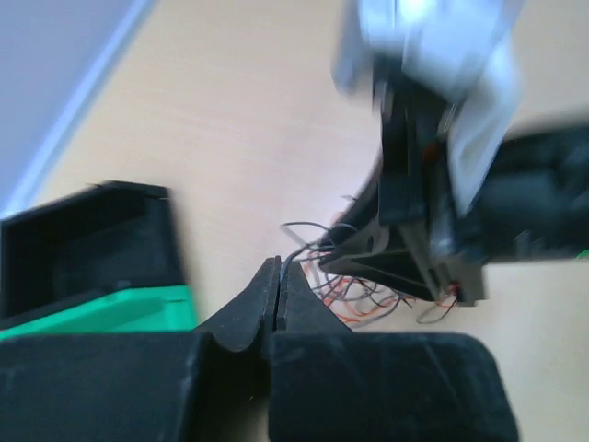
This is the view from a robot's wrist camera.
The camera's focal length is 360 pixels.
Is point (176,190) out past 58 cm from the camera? No.
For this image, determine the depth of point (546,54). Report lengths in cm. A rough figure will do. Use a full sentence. The range from the camera to point (546,54) is 44 cm.
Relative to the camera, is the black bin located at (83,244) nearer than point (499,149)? No.
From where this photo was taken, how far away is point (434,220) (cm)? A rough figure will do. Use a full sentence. Measured from the camera, point (434,220) is 14 cm away.
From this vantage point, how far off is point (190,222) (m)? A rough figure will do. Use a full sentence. The estimated depth of point (190,222) from the camera is 0.44 m.
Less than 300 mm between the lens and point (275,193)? No.
